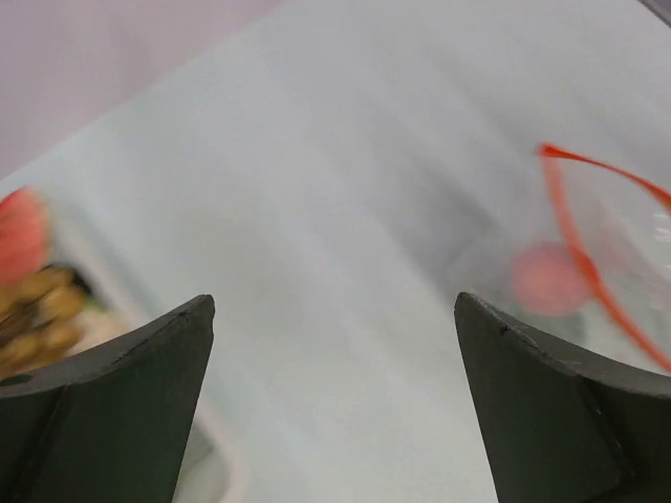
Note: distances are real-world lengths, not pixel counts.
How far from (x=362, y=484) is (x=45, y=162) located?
516 mm

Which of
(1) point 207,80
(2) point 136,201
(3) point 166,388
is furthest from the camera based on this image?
(1) point 207,80

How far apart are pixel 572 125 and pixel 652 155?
107 millimetres

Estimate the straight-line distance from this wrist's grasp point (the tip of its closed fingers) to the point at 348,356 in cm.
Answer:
31.1

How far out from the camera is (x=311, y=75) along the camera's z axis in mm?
527

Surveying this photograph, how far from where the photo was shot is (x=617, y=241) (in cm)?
49.1

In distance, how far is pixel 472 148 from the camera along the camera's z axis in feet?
1.682

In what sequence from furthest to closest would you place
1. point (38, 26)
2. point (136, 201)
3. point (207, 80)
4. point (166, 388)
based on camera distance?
1. point (207, 80)
2. point (136, 201)
3. point (38, 26)
4. point (166, 388)

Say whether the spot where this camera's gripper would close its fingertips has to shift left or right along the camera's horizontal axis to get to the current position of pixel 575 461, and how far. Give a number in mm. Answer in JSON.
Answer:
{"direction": "right", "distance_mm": 45}

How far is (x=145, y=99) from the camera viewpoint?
0.510 m

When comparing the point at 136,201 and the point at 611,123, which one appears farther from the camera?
the point at 611,123

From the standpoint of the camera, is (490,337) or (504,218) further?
(504,218)

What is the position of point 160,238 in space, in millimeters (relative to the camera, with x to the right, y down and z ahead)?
(-205, -19, 469)

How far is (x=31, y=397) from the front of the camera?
0.200 feet

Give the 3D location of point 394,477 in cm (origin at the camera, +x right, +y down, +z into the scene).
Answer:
(5.7, 22.9, 42.0)

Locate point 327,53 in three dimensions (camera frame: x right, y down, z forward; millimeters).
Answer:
(-15, -264, 536)

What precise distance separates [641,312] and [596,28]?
15.41 inches

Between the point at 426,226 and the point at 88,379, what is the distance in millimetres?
441

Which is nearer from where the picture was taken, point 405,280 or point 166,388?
point 166,388

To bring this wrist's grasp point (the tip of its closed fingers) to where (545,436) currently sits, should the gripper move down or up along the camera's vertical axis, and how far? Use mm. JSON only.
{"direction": "down", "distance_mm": 21}

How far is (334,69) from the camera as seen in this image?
1.741 feet

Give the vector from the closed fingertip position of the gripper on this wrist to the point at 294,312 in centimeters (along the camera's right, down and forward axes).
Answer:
(-4.8, 4.7, 30.5)

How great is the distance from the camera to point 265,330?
44.9 cm

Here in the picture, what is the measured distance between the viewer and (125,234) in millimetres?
469

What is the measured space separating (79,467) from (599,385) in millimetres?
92

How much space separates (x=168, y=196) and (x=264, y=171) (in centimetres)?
11.7

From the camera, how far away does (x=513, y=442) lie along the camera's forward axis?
101 mm
